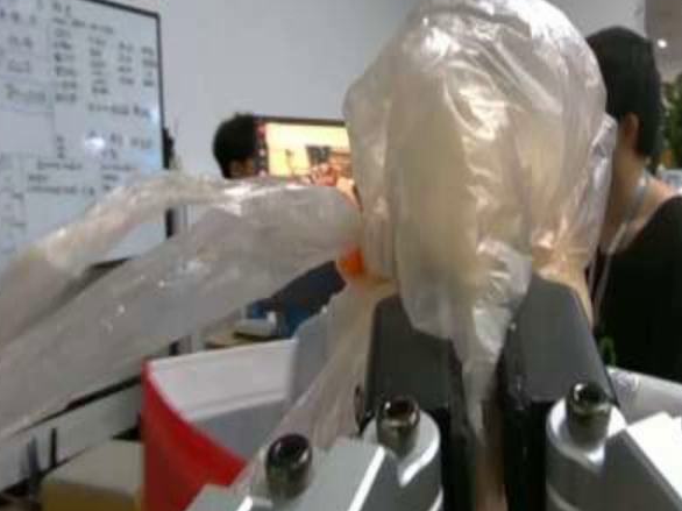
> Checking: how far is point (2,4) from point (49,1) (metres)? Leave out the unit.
0.18
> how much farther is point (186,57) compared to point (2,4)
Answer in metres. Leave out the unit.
0.82
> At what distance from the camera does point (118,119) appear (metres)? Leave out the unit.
2.70
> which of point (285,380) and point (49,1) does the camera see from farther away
point (49,1)
